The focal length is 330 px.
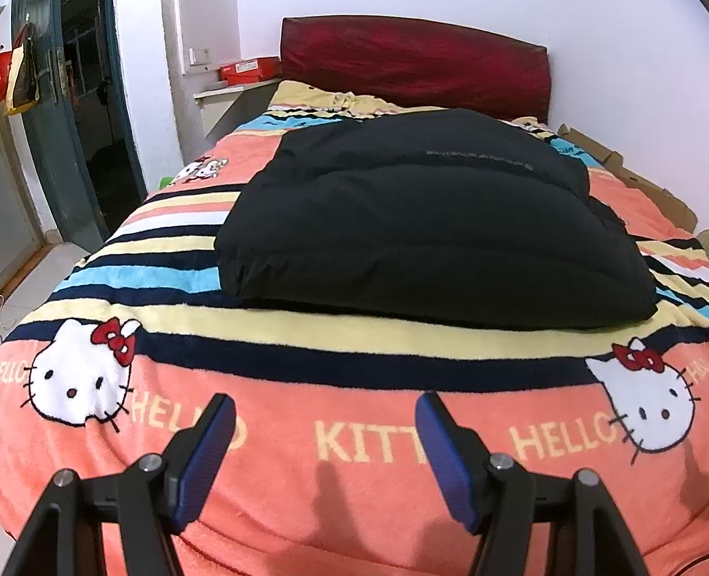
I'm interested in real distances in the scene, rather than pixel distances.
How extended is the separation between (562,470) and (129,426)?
0.326 m

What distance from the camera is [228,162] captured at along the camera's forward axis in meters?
0.731

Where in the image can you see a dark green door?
(46, 131)

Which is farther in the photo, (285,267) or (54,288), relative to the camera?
(54,288)

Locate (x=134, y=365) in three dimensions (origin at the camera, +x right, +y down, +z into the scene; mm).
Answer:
(-189, 65, 227)

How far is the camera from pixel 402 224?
0.828ft

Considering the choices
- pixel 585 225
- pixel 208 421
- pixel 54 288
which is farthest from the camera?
pixel 54 288

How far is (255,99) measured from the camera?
52.28 inches

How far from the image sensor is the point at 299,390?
0.710ft

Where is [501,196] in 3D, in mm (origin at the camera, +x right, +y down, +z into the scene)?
(133, -83, 263)

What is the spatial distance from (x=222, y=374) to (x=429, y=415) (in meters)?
0.177

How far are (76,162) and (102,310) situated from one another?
1.127 meters

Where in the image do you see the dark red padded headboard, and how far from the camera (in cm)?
(415,68), 133.5 cm

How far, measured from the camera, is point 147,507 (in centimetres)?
4.8

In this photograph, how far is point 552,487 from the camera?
0.210 ft

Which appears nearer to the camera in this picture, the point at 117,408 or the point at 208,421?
the point at 208,421

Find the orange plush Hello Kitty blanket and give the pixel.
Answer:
[384, 510]

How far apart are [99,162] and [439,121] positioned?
241.5 cm

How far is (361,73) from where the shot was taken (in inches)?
53.86

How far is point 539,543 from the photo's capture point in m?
0.129

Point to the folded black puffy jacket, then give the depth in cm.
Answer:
(431, 221), 25.4 cm
